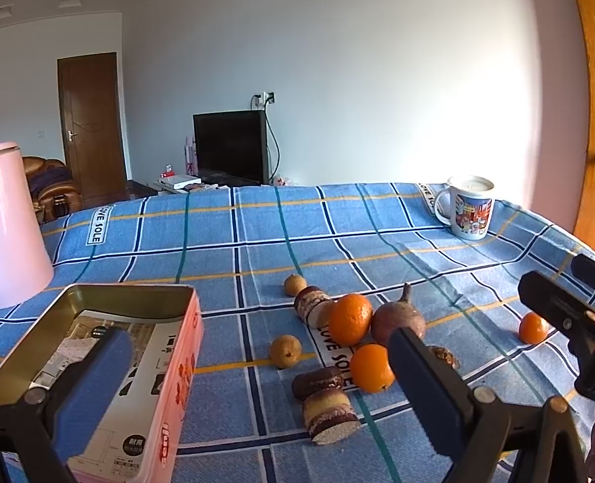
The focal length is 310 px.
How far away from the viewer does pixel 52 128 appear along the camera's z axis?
2865mm

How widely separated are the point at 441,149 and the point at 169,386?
1.297m

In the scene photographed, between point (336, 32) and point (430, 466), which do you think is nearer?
point (430, 466)

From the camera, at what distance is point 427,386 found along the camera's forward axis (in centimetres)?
7.7

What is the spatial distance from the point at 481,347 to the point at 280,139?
171.3cm

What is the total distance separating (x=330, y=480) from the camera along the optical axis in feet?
0.484

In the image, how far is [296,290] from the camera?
33.7 centimetres

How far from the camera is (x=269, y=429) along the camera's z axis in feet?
0.605

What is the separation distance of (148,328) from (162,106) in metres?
3.124

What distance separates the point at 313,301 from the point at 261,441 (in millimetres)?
140

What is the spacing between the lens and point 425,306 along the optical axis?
318 mm

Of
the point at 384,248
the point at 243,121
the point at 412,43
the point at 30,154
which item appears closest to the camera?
the point at 384,248

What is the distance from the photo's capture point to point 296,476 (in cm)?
15.1

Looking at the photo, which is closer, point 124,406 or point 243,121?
point 124,406

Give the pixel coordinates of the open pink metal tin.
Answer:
(128, 385)

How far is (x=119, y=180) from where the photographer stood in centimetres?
387.6

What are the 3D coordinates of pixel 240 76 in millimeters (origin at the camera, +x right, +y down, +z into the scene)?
(-356, -1110, 1841)

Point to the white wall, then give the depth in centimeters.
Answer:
(445,74), 102.5 centimeters

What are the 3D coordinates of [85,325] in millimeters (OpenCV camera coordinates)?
(-219, 90, 260)
